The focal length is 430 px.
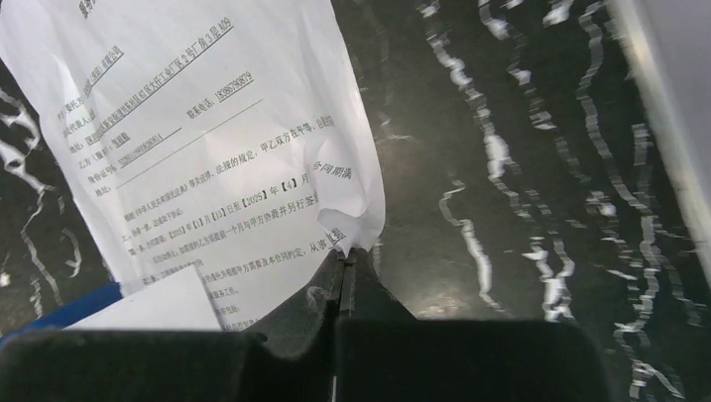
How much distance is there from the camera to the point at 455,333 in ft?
0.110

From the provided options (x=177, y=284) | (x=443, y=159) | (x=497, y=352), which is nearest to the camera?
(x=497, y=352)

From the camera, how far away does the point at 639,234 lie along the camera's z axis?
0.279 metres

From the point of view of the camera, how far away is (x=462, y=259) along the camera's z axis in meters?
0.269

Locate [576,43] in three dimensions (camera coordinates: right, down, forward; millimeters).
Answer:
(144, -103, 275)

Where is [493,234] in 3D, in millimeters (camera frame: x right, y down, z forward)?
(88, 21, 271)

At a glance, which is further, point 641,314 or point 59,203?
point 641,314

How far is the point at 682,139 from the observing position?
0.930 feet

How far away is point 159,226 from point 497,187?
0.652ft

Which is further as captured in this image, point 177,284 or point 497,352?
point 177,284

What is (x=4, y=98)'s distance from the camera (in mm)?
247

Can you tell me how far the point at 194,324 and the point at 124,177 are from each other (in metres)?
0.088

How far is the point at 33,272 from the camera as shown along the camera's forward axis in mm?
248

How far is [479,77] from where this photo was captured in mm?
270

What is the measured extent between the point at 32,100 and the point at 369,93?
0.191m

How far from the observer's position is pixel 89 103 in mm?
228

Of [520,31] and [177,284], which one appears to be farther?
[520,31]

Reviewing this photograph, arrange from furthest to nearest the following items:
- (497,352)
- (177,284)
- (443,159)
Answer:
1. (443,159)
2. (177,284)
3. (497,352)

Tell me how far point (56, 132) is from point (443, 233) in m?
0.232

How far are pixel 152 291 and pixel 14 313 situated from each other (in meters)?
0.087

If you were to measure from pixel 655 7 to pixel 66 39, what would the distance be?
35.3 centimetres

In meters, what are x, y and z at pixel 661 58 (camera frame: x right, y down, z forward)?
(0.204, -0.095, 0.279)

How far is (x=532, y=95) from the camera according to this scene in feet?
0.895
